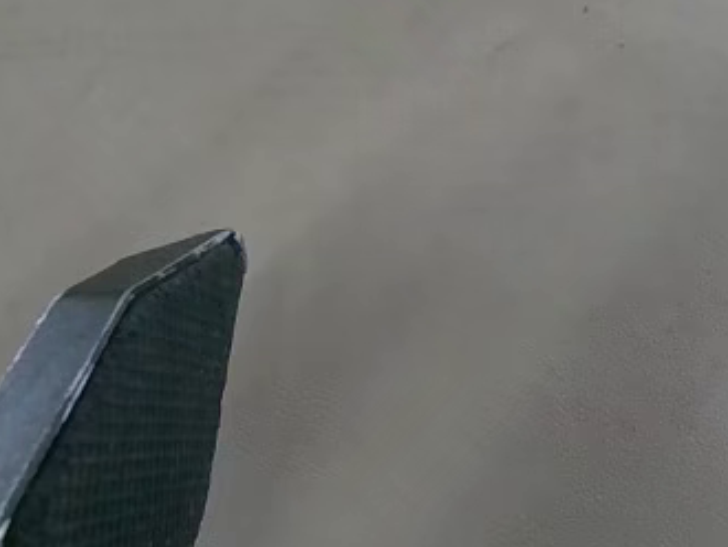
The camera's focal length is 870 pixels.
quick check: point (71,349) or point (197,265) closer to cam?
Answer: point (71,349)
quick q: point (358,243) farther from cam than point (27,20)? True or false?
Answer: false
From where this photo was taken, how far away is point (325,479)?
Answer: around 10.6 cm
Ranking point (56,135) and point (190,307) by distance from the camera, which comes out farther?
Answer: point (56,135)
